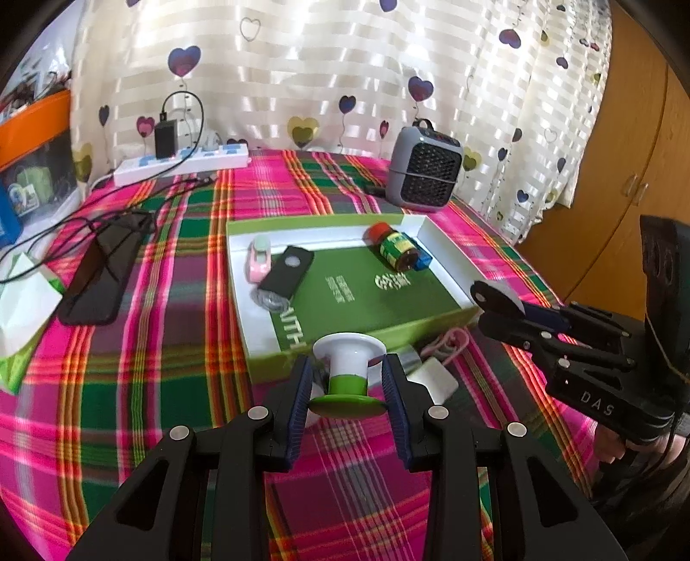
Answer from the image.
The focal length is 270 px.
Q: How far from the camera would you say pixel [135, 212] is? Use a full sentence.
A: From the lens, pixel [135, 212] is about 0.227 m away.
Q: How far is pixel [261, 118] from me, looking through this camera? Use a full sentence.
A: The camera depth at pixel [261, 118] is 0.427 m.
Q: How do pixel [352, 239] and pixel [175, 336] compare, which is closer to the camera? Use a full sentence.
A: Of pixel [352, 239] and pixel [175, 336], the lower depth value goes to pixel [175, 336].
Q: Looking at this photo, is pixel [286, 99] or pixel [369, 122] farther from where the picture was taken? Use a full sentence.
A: Between pixel [286, 99] and pixel [369, 122], the object deeper in the scene is pixel [369, 122].
